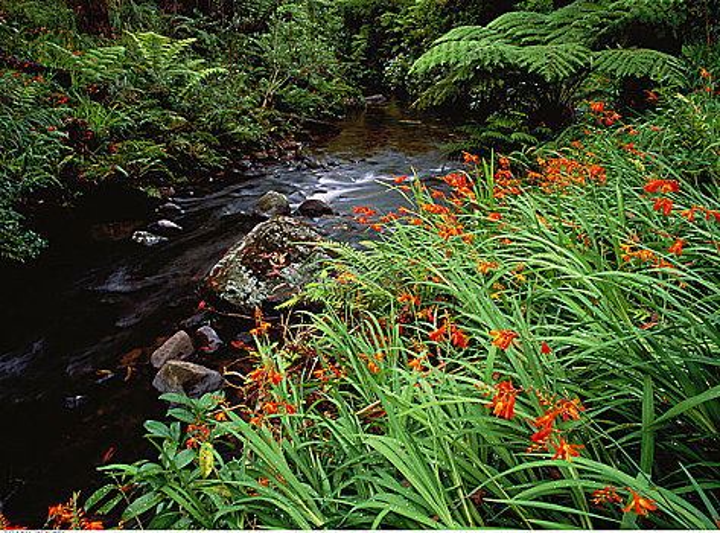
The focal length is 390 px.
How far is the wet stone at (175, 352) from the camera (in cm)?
266.8
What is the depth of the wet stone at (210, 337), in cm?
281.1
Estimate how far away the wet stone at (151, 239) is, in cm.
419.1
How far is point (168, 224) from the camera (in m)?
4.391
